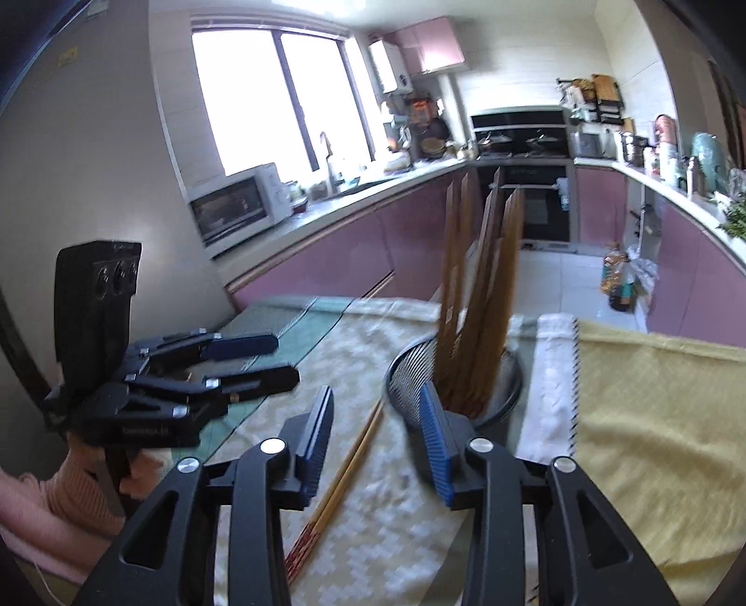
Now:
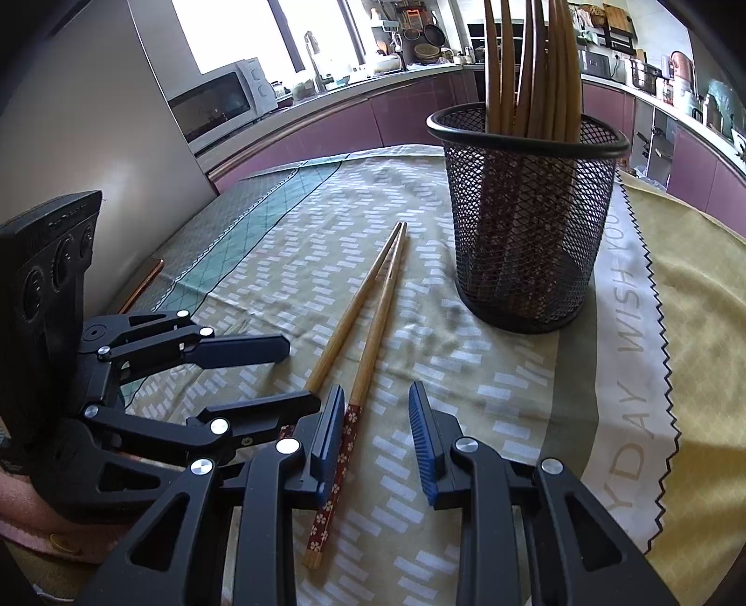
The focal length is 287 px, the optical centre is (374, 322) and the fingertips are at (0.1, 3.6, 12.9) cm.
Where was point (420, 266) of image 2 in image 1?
[389, 439]
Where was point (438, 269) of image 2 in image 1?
[400, 445]
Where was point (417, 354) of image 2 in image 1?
[379, 502]
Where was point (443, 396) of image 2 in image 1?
[391, 529]
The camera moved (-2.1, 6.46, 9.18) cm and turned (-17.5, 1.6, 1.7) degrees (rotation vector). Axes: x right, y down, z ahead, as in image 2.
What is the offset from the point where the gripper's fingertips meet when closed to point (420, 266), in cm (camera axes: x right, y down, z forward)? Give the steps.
Match in image 1: (389, 439)
Lens distortion: too large to triangulate
Estimated depth ≈ 18.4 cm
Right of the camera = (x - centre x) * depth / focal length = (420 - 374) * 18.4 / 287 = 2.9 cm
Down from the camera = (y - centre y) * depth / focal length = (266 - 322) * 18.4 / 287 = -3.6 cm
Offset = (right, down, depth) - fingertips = (2.9, -3.6, 18.4) - (0.1, 3.6, 12.9) = (2.8, -7.2, 5.5) cm
Between the fingers? no
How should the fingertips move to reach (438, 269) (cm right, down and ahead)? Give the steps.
Match in image 1: (400, 445)
Lens distortion: too large to triangulate
Estimated depth ≈ 17.7 cm
Right of the camera = (x - centre x) * depth / focal length = (438 - 374) * 17.7 / 287 = 3.9 cm
Down from the camera = (y - centre y) * depth / focal length = (269 - 322) * 17.7 / 287 = -3.3 cm
Offset = (right, down, depth) - fingertips = (3.9, -3.3, 17.7) - (0.1, 3.6, 12.9) = (3.8, -6.9, 4.8) cm
Between the fingers? no
